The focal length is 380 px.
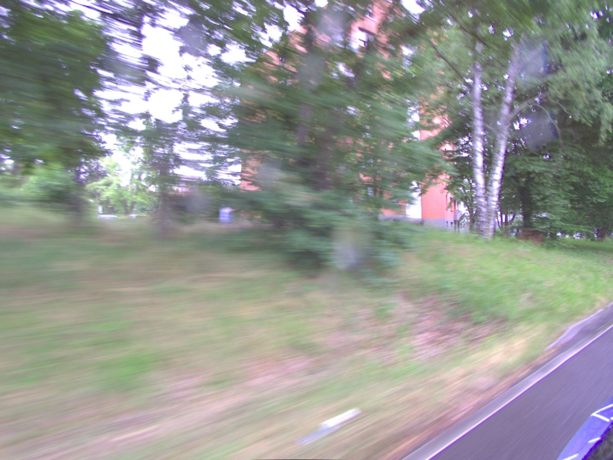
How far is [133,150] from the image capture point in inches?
1749

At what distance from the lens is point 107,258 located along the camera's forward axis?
525 centimetres

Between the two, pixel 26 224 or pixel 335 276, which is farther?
pixel 26 224

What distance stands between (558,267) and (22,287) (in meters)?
11.8

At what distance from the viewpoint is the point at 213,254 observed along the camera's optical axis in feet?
20.3

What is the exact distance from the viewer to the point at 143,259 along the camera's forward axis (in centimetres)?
540

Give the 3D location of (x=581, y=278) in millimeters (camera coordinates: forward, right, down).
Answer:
(9067, 6451, 1091)

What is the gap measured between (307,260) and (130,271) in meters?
2.83

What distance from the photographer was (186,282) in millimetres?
5192

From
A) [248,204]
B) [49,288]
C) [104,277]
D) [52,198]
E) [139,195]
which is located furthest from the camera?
[139,195]

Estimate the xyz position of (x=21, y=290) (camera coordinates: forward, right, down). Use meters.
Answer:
(4.25, -3.23, 0.66)

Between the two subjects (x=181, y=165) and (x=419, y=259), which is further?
(x=419, y=259)

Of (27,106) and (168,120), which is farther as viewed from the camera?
(27,106)

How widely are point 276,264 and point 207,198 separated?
155cm

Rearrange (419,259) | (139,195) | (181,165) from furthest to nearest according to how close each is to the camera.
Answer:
1. (139,195)
2. (419,259)
3. (181,165)

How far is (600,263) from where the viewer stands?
1297cm

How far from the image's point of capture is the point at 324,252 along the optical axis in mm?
6102

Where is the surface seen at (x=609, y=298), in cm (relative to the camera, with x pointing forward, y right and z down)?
(744, 581, 127)

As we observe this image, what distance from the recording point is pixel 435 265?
837 cm

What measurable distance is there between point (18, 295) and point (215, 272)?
2.37 m

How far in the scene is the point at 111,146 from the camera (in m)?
8.57

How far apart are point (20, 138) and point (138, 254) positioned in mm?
4591

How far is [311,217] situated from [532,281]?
453cm
